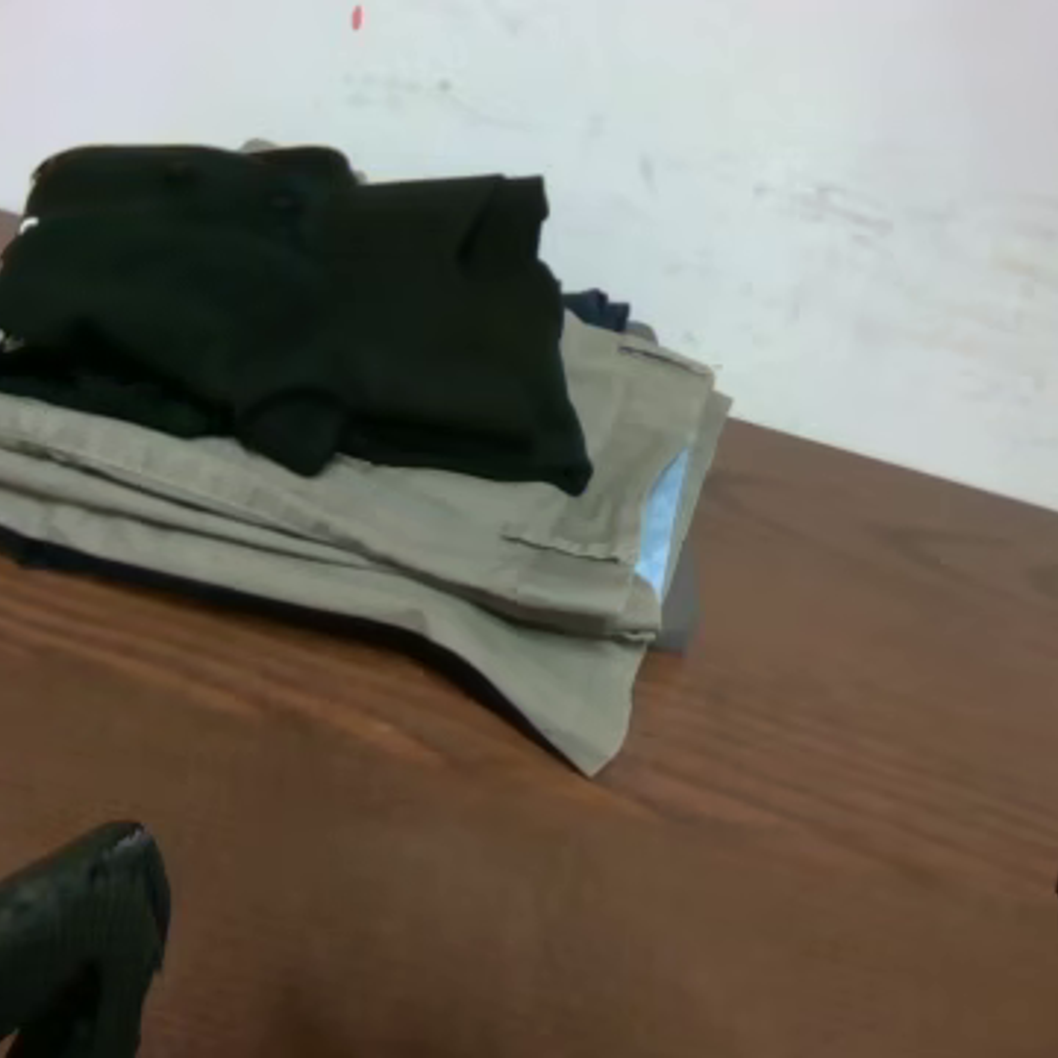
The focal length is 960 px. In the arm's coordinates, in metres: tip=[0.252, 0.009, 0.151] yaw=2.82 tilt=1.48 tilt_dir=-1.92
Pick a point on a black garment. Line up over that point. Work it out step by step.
Black garment: at (242, 295)
Where the gripper would land: below the picture
Offset right in the picture ≈ -0.119 m
Offset up in the picture ≈ 0.260 m
Picture right, in the arm's axes = (cos(yaw), sin(yaw)) = (cos(2.82), sin(2.82)) = (-0.949, 0.316)
Picture up, in the arm's axes = (-sin(yaw), cos(yaw)) = (-0.316, -0.949)
Move = offset right × picture right + offset up × picture up = -0.119 × (-0.949, 0.316) + 0.260 × (-0.316, -0.949) = (0.031, -0.284) m
Goal = tip + move = (0.252, 0.009) + (0.031, -0.284) = (0.283, -0.275) m
Distance to move = √(0.031² + (-0.284)²) = 0.286 m
Lined up before the move (within 0.02 m)? 0.286 ≥ 0.02, so no
